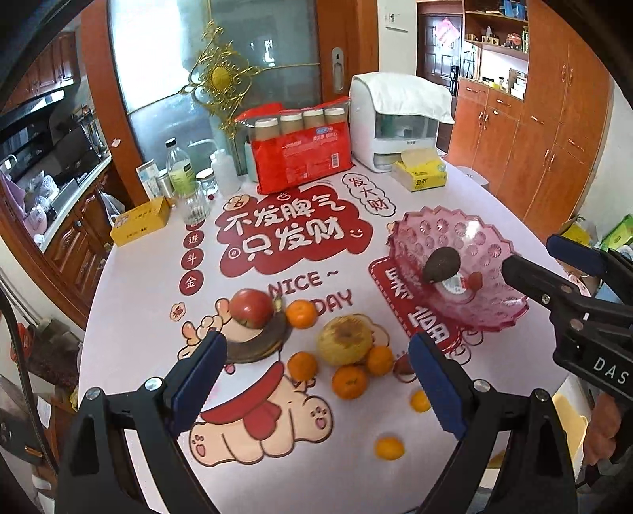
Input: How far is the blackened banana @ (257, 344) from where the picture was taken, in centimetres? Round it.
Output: Roughly 32 centimetres from the viewpoint.
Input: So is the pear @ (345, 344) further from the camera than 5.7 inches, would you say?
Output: yes
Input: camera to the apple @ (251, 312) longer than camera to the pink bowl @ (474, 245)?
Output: no
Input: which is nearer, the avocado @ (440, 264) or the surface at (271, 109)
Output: The avocado @ (440, 264).
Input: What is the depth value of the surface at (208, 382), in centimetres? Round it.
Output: Maybe 9 centimetres.
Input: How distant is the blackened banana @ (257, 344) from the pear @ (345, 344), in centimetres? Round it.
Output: My estimate is 12 centimetres.
